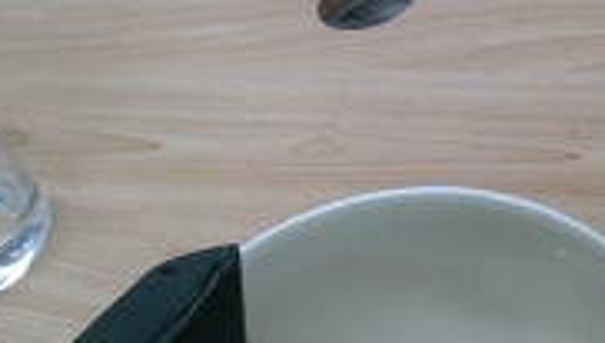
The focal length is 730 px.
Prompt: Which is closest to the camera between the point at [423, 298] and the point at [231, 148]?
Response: point at [423, 298]

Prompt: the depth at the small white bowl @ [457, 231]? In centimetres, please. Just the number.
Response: 16.4

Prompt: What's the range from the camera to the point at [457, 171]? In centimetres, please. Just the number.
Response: 26.0

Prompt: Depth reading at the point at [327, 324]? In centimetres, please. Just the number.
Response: 18.1

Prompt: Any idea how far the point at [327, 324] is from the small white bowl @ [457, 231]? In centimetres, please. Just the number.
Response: 4.2

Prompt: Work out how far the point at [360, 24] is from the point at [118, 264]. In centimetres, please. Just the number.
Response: 15.2

